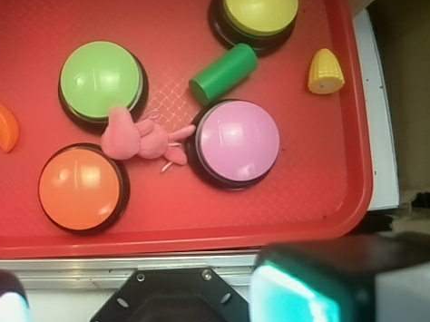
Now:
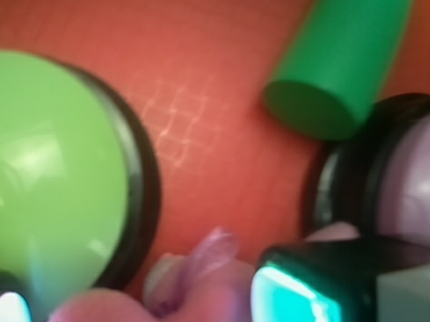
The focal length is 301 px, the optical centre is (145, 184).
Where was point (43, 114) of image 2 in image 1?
[114, 68]
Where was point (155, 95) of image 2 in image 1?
[151, 74]
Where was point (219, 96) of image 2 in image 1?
[174, 82]
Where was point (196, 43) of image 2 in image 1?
[172, 60]
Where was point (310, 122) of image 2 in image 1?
[197, 98]
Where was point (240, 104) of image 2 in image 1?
[180, 87]
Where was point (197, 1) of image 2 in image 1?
[178, 44]
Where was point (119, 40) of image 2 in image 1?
[145, 50]
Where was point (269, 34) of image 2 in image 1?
[200, 65]
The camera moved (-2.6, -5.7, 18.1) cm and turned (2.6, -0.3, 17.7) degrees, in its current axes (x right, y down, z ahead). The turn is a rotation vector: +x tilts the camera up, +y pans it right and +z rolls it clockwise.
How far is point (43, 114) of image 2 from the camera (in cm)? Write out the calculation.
Match in image 1: (114, 68)
Lens distortion: small
Without the rotation = (114, 68) rotated by (-2.6, 0.3, -17.7) degrees = (85, 98)
Parallax in x = 85 - 43 = 42 px
Pixels from centre = 85 - 145 = -60 px
Depth = (focal length * move right - pixels from centre * move ahead) / parallax = (301 * (-2.6) - (-60) * 18.1) / 42 = (-782.6 - (-1086)) / 42 = 303.4 / 42 = 7.2 cm
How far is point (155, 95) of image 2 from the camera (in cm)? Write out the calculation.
Match in image 1: (151, 74)
Lens distortion: small
Without the rotation = (151, 74) rotated by (-2.6, 0.3, -17.7) degrees = (121, 92)
Parallax in x = 121 - 155 = -34 px
Pixels from centre = 121 - 145 = -24 px
Depth = (focal length * move right - pixels from centre * move ahead) / parallax = (301 * (-2.6) - (-24) * 18.1) / (-34) = (-782.6 - (-434.4)) / (-34) = -348.2 / (-34) = 10.2 cm
